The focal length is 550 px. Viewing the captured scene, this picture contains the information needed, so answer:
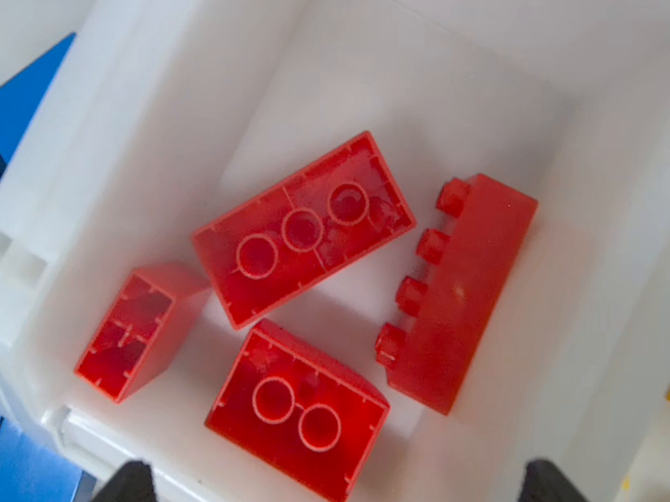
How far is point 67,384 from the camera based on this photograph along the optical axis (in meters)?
0.158

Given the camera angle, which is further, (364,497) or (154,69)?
(364,497)

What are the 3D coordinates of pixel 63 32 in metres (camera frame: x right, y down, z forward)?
(-0.101, -0.077, 0.198)

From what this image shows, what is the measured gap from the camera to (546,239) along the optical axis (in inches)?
5.91

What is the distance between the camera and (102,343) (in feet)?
0.521

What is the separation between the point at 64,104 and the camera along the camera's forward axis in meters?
0.120

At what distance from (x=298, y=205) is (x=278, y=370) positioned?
1.90 inches

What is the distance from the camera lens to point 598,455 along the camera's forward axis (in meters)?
0.116

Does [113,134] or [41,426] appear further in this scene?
[41,426]

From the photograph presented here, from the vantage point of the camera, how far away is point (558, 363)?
0.116m

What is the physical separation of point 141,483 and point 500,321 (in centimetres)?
9.9

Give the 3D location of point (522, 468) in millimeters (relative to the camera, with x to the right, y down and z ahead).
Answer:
(38, 41, 118)

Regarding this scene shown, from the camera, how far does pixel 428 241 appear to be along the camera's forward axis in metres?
0.167

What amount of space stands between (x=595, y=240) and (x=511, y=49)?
0.082 meters

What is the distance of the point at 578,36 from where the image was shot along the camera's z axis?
0.473ft

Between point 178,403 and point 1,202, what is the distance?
8.2 centimetres

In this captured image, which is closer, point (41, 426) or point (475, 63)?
point (41, 426)

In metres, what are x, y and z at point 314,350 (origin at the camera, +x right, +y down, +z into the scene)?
(-0.007, 0.029, 0.183)

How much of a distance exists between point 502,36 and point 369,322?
9.9 cm

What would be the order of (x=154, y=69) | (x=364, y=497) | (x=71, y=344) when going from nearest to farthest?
(x=154, y=69) < (x=71, y=344) < (x=364, y=497)

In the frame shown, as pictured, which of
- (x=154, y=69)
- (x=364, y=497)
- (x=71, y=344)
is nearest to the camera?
(x=154, y=69)

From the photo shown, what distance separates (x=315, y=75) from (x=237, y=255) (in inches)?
2.61

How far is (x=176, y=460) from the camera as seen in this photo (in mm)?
159
